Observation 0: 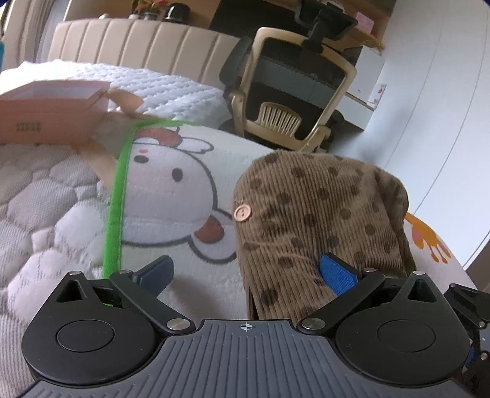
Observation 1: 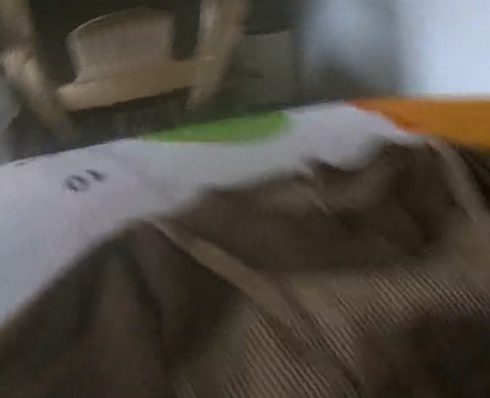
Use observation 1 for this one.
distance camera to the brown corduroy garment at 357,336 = 25 cm
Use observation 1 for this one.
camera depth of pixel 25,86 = 104 cm
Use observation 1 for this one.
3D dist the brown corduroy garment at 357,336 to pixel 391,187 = 14 cm
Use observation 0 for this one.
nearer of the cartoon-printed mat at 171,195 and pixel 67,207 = pixel 67,207
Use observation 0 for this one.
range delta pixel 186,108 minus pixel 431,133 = -27 cm
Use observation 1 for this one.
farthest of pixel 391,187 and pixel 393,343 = pixel 391,187
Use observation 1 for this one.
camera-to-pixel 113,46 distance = 106 cm
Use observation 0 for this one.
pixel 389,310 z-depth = 6 cm
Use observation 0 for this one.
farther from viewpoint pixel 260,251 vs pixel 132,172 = pixel 132,172
